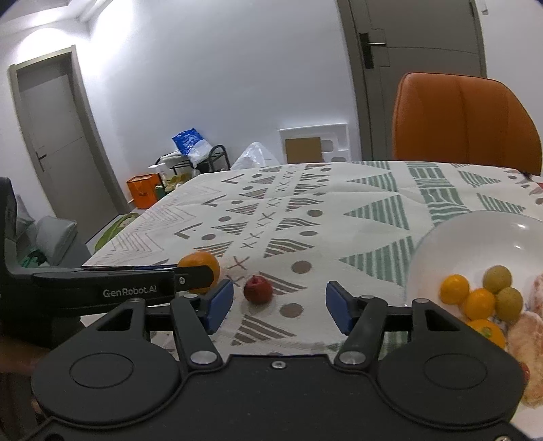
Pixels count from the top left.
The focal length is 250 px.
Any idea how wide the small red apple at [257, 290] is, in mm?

approximately 25 millimeters

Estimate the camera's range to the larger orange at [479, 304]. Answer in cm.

approximately 12.6 centimeters

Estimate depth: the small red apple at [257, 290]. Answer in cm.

approximately 20.7 centimeters

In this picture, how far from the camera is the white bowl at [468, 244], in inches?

approximately 7.0 inches

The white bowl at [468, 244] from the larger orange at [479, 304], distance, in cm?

approximately 7.0 centimeters

